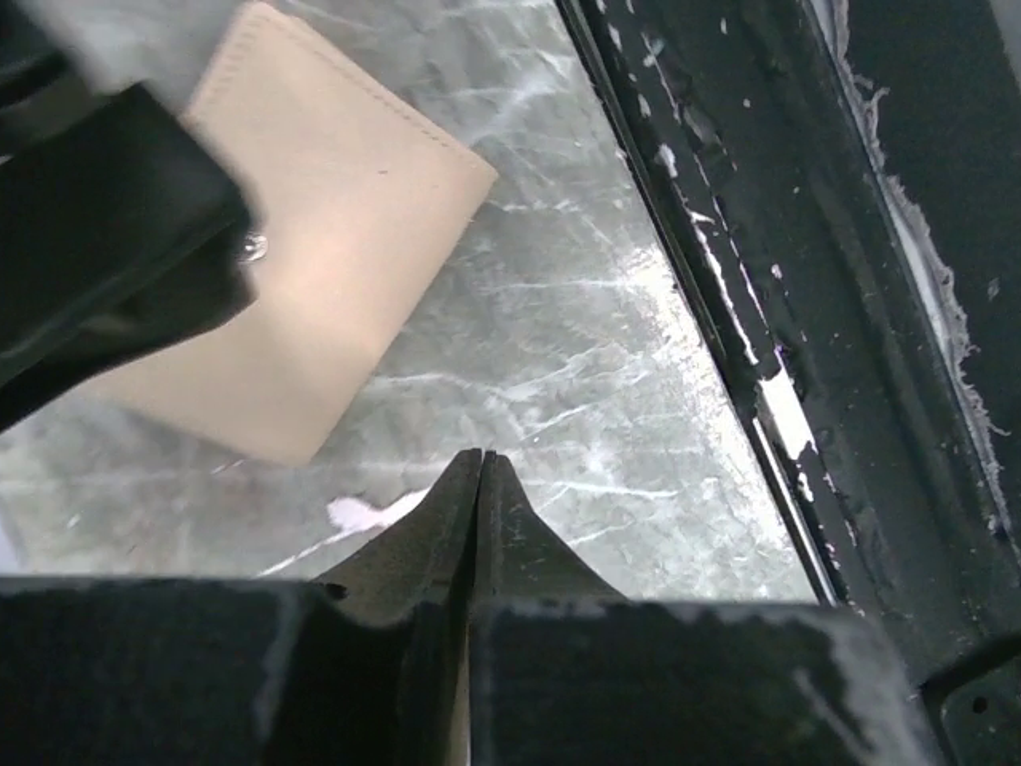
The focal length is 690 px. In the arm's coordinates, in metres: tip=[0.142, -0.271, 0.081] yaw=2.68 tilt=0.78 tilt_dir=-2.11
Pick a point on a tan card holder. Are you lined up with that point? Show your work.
Tan card holder: at (367, 187)
Spot straight below the gripper: (476, 417)
Error right in the image ≈ -0.031 m
Error up in the image ≈ 0.066 m
Image right, in the arm's axes = (cos(yaw), sin(yaw)) = (cos(2.68), sin(2.68)) = (-0.895, 0.445)
Image up, in the arm's axes = (-sin(yaw), cos(yaw)) = (-0.445, -0.895)
Move = error right · image right + error up · image up = -0.031 · (-0.895, 0.445) + 0.066 · (-0.445, -0.895) = (-0.002, -0.073) m
New position = tip + move = (0.142, -0.271) + (-0.002, -0.073) = (0.140, -0.344) m
Distance to move = √((-0.002)² + (-0.073)²) = 0.073 m
Lined up (within 0.02 m)? 0.073 ≥ 0.02, so no
